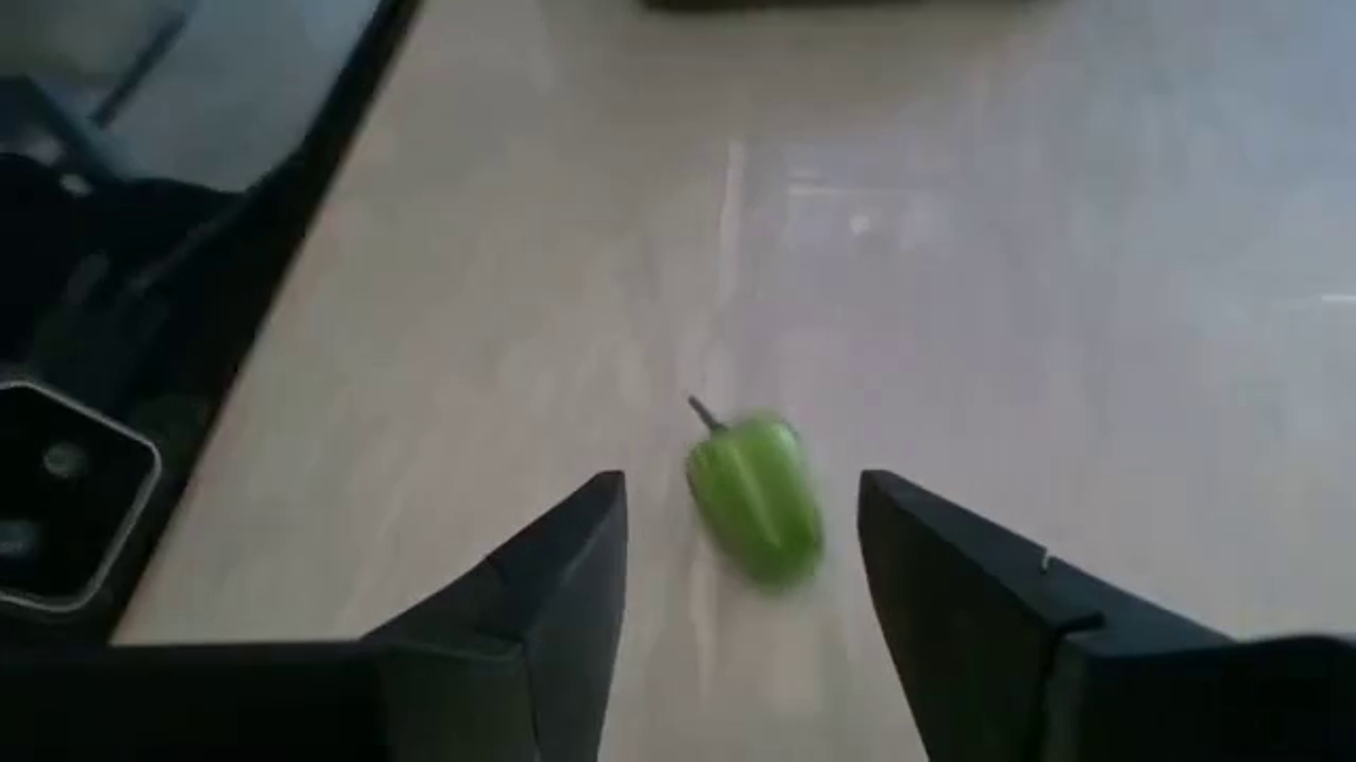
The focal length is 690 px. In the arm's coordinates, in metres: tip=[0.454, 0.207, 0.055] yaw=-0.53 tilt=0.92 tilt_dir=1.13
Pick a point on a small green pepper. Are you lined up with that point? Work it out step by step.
Small green pepper: at (757, 494)
Spot straight below the gripper: (765, 582)
Error right in the picture ~ -0.001 m
Error up in the picture ~ 0.014 m
Picture right, in the arm's axes = (cos(yaw), sin(yaw)) = (cos(-0.53), sin(-0.53)) = (0.863, -0.506)
Picture up, in the arm's axes = (-sin(yaw), cos(yaw)) = (0.506, 0.863)
Move = error right * picture right + error up * picture up = -0.001 * (0.863, -0.506) + 0.014 * (0.506, 0.863) = (0.006, 0.013) m
Goal = tip + move = (0.454, 0.207) + (0.006, 0.013) = (0.460, 0.220) m
Length of the move = sqrt(0.006**2 + 0.013**2) = 0.014 m
Lined up (within 0.02 m)? 0.014 < 0.02, so yes
